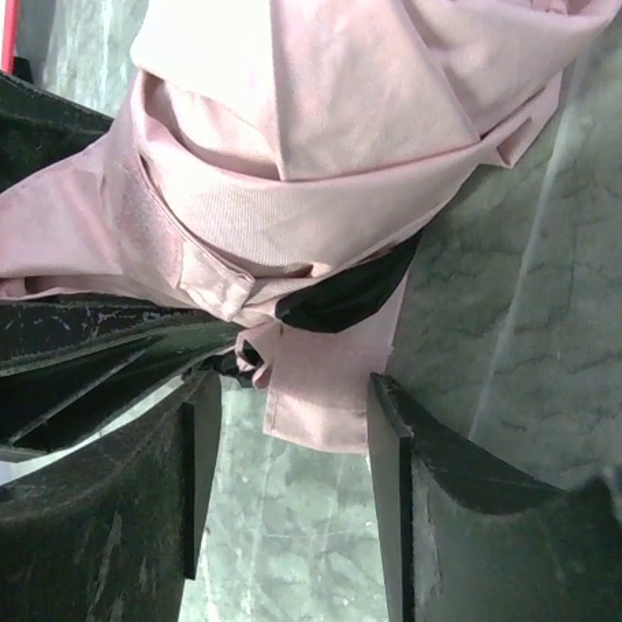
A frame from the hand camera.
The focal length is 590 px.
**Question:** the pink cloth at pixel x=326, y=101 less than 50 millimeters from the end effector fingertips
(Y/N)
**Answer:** N

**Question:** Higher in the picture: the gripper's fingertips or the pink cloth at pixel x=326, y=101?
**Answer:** the pink cloth at pixel x=326, y=101

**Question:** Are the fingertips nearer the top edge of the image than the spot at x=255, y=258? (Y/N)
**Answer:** N

